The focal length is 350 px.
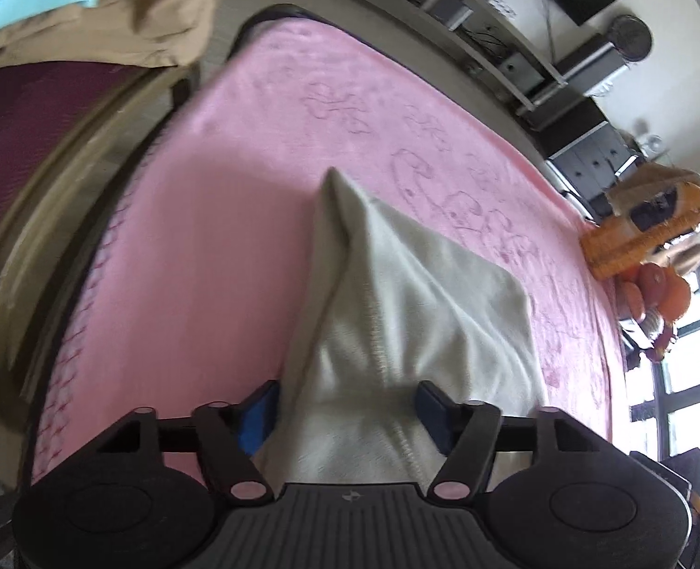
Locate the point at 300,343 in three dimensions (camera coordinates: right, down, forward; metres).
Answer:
(-0.022, 0.026, 0.152)

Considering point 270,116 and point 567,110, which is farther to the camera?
point 567,110

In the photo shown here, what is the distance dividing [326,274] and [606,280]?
594mm

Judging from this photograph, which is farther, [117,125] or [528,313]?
[528,313]

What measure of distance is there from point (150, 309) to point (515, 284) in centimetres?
26.0

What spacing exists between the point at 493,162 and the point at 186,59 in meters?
0.371

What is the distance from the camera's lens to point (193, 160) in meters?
0.176

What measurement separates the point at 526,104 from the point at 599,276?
75.88 inches

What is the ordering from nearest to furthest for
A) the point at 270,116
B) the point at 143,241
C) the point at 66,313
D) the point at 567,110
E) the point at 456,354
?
the point at 66,313 → the point at 143,241 → the point at 456,354 → the point at 270,116 → the point at 567,110

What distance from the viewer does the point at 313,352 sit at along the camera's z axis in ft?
0.464

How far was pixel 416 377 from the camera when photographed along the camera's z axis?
0.505 ft

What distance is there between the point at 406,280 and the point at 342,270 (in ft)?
0.113

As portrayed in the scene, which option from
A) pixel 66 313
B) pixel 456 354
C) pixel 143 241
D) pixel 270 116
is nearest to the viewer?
pixel 66 313

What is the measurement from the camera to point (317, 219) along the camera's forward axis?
18.7 centimetres

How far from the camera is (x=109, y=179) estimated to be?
0.147 meters

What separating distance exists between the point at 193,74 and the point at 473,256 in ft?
0.855

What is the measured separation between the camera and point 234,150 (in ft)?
0.636

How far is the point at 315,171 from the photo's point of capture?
8.77 inches

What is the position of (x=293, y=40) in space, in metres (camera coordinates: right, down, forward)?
(-0.058, -0.250, 0.286)

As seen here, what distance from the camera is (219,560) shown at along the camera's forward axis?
0.038 metres

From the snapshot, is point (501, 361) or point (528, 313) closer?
point (501, 361)

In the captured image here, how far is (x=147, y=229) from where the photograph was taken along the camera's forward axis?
5.78 inches

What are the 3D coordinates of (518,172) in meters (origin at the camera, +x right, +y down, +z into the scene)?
(0.245, -0.168, 0.448)
